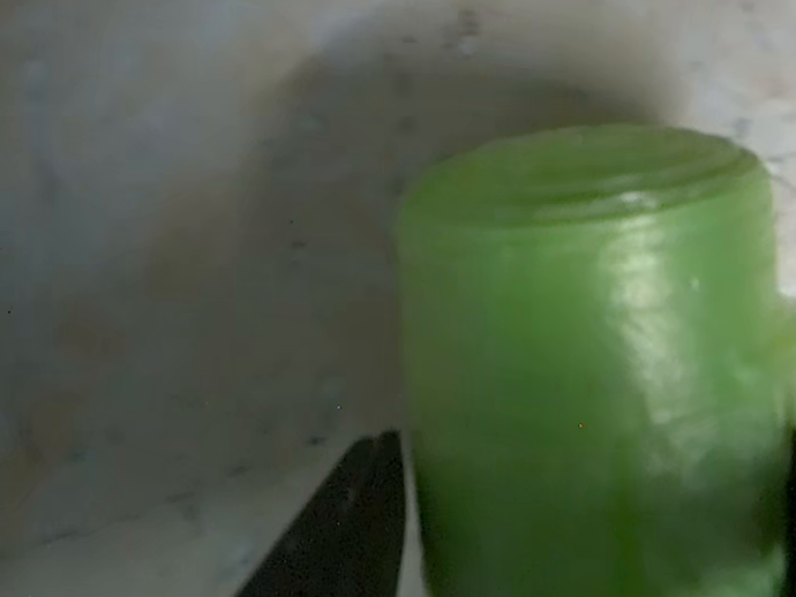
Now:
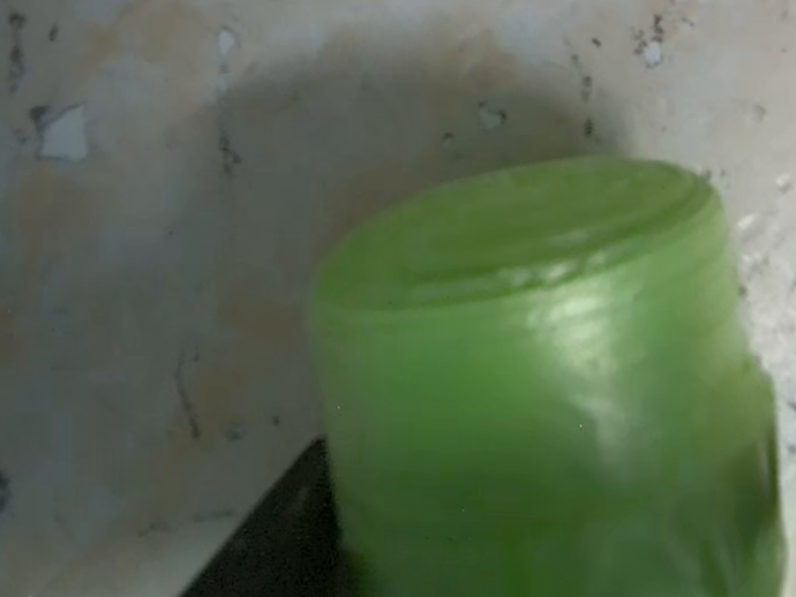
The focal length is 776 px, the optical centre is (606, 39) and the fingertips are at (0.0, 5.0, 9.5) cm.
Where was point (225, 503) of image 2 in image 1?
[69, 523]
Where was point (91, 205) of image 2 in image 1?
out of view
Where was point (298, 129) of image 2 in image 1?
[116, 149]
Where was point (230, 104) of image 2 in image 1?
[44, 130]
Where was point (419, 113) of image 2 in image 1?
[237, 123]
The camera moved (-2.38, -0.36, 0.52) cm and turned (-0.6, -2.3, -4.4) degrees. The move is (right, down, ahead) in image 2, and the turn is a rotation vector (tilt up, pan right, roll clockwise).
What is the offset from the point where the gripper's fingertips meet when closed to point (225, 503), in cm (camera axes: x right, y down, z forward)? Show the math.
Match in image 1: (69, 523)
Lens distortion: small
Without the rotation = (69, 523) rotated by (0.6, 2.3, 4.4) degrees = (83, 459)
Disparity in x = 83 − 225 = -142 px
Pixels from centre = 83 − 606 = -523 px
Depth = (focal length × move right − pixels from centre × move ahead) ÷ disparity = (776 × (-2.38) − (-523) × 0.52) ÷ (-142) = (-1846.88 − (-271.96)) ÷ (-142) = -1574.92 ÷ (-142) = 11.1 cm
Right of the camera ≈ -5.4 cm
Down from the camera ≈ 6.2 cm
Offset = (right, down, depth) − fingertips = (-5.4, 6.2, 11.1) − (0.0, 5.0, 9.5) = (-5.4, 1.2, 1.6) cm
If I closed now, would that point be between the fingertips? no
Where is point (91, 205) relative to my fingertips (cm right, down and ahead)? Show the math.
Match in image 1: out of view, so can't triangulate
Depth by eye ≈ 10.7 cm
Right of the camera ≈ -7.1 cm
Down from the camera ≈ 2.1 cm
Offset = (right, down, depth) − fingertips = (-7.1, 2.1, 10.7) − (0.0, 5.0, 9.5) = (-7.1, -2.9, 1.2) cm
If I closed now, would that point be between the fingertips? no
